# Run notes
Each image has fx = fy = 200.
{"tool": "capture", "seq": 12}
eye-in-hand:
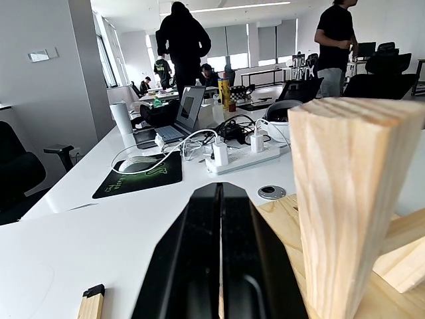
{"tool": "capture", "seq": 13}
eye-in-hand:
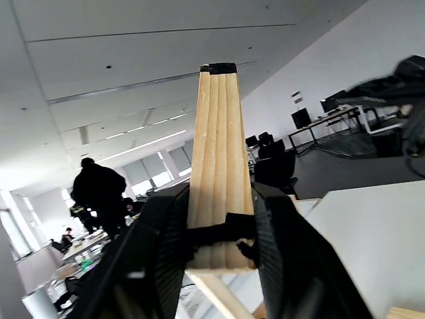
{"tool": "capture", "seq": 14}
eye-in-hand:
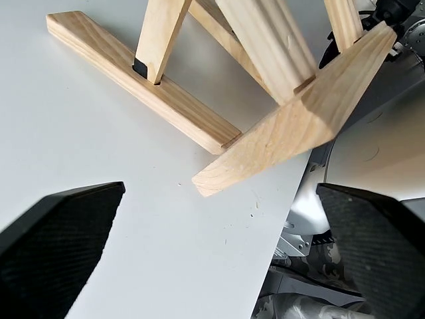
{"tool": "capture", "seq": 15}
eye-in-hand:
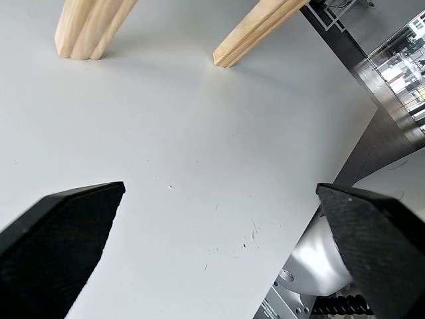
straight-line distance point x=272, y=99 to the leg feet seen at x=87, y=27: 0.279 metres
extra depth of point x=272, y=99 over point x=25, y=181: 0.218 metres
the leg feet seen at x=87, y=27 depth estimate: 0.175 metres
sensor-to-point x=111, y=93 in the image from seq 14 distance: 0.213 metres
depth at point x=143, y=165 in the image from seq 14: 0.203 metres
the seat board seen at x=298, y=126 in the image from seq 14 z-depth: 0.108 metres
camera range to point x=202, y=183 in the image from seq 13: 0.098 metres
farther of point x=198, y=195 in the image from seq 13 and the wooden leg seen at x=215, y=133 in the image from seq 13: The wooden leg seen at x=215, y=133 in the image from seq 13
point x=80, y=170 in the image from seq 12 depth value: 0.734 metres
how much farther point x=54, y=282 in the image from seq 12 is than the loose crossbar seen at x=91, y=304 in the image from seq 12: 0.049 metres
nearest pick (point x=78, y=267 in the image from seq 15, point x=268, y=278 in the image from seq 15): Point x=78, y=267 in the image from seq 15
